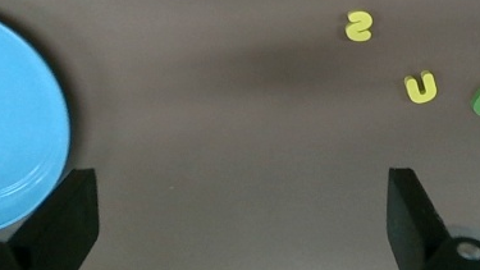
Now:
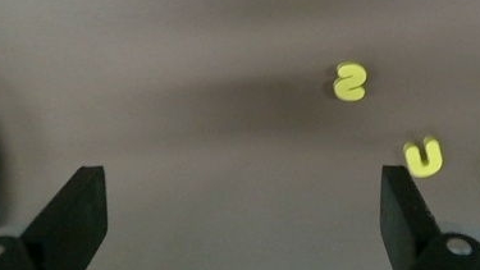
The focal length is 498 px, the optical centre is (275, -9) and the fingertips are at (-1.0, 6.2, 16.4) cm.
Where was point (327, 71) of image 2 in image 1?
[339, 17]
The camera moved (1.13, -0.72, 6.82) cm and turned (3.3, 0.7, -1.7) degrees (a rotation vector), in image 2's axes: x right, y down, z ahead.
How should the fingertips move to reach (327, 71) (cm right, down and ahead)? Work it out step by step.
In image 1: (339, 17)
Lens distortion: small
With the camera's turn undone = (339, 17) rotated by (-3.3, -0.7, 1.7) degrees = (332, 48)
Disparity in y = 48 - 71 = -23 px
Pixels from centre = 48 - (-9) = 57 px
Depth = (focal length * move down - pixels from centre * move ahead) / disparity = (498 * (-0.72) - 57 * 6.82) / (-23) = (-358.56 - 388.74) / (-23) = -747.3 / (-23) = 32.5 cm
Right of the camera = (x - centre x) * depth / focal length = (327 - 275) * 32.5 / 498 = 3.4 cm
Down from the camera = (y - centre y) * depth / focal length = (71 - (-9)) * 32.5 / 498 = 5.2 cm
Offset = (right, down, depth) - fingertips = (3.4, 5.2, 32.5) - (-1.0, 6.2, 16.4) = (4.4, -1.0, 16.1) cm
Between the fingers? no
